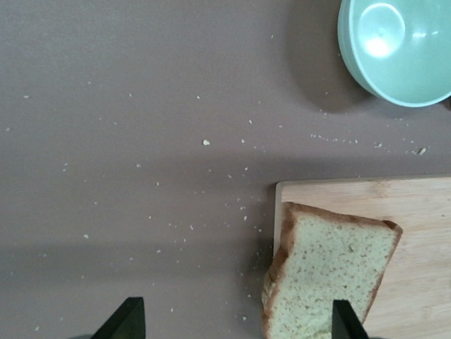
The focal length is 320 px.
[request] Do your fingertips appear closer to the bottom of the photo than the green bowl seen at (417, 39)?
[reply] yes
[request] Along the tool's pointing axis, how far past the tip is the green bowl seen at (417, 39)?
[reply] 12.1 cm
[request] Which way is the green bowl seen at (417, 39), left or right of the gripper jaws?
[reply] right
